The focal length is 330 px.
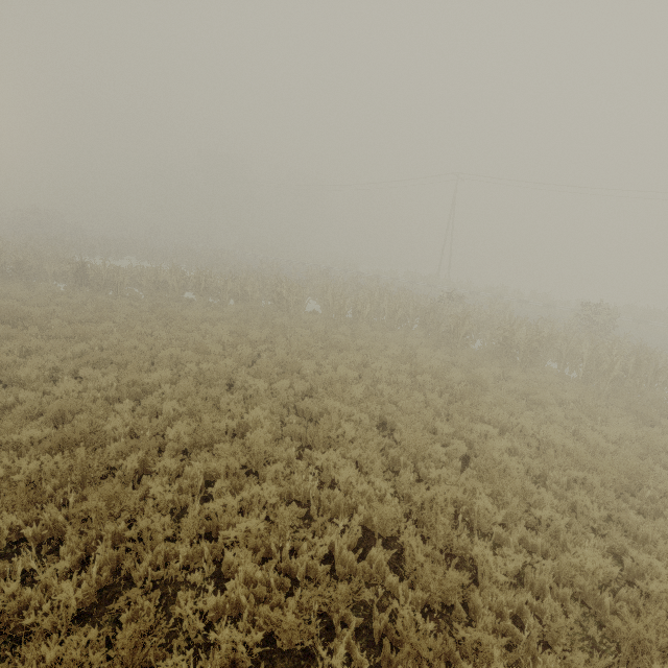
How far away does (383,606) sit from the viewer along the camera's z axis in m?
4.28

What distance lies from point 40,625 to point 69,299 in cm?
1506

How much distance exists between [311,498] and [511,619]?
3.06 m

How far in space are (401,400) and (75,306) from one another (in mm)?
13708

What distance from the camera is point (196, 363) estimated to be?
1060 cm

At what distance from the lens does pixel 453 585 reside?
13.6 ft

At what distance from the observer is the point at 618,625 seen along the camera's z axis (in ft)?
12.5

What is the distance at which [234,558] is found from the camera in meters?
4.38

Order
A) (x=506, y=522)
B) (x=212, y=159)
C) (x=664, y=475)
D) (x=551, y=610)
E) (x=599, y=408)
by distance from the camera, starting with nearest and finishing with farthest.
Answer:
1. (x=551, y=610)
2. (x=506, y=522)
3. (x=664, y=475)
4. (x=599, y=408)
5. (x=212, y=159)

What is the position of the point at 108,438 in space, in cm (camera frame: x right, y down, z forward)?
(-441, 205, 652)

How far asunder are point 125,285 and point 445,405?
17156mm

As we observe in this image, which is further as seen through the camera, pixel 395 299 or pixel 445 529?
pixel 395 299

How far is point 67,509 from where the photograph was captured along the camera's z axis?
192 inches

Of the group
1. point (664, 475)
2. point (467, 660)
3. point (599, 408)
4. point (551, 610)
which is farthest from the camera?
point (599, 408)

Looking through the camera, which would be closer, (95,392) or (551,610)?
(551,610)

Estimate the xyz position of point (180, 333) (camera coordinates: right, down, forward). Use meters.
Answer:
(-5.51, -0.02, 11.96)

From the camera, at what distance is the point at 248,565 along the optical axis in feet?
13.7

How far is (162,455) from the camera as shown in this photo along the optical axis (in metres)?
6.48

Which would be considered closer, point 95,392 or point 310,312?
point 95,392

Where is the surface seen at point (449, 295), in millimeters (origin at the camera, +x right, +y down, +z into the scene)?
(7165, -2367, 20750)

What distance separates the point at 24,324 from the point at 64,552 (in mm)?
10401

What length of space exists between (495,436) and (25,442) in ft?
31.5

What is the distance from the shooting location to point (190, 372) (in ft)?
30.7
